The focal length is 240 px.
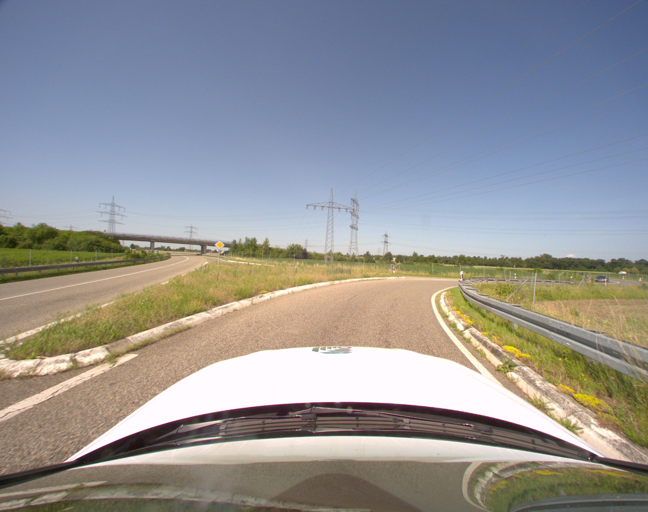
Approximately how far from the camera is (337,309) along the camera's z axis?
6993 mm

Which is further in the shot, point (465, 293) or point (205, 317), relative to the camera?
point (465, 293)

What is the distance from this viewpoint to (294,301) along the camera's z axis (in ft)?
26.0

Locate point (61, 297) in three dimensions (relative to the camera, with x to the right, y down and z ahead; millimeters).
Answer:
(-9766, 1562, 8866)

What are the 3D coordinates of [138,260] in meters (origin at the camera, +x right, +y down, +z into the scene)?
(-28.71, 0.86, 36.72)

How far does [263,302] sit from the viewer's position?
7.65 m

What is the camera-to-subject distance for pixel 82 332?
12.5 feet

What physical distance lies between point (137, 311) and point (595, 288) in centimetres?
3597

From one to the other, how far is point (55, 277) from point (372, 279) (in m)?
22.8

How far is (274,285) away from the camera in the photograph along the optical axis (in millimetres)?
9668

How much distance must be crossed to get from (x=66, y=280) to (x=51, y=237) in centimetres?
9898

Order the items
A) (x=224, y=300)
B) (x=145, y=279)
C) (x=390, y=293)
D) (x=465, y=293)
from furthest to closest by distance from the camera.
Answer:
1. (x=145, y=279)
2. (x=390, y=293)
3. (x=465, y=293)
4. (x=224, y=300)

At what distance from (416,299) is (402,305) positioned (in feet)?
6.14

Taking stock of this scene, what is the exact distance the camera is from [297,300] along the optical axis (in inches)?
324

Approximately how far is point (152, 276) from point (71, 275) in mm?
7372

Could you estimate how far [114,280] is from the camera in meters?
14.7

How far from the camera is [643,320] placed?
1265 cm

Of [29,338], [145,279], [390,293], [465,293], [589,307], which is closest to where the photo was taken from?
[29,338]

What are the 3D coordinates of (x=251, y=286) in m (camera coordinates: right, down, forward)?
(-2.83, 1.13, 8.84)

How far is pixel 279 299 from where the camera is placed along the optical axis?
814 cm

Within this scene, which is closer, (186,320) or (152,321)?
(152,321)

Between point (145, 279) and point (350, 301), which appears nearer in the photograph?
point (350, 301)

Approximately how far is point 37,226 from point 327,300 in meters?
118
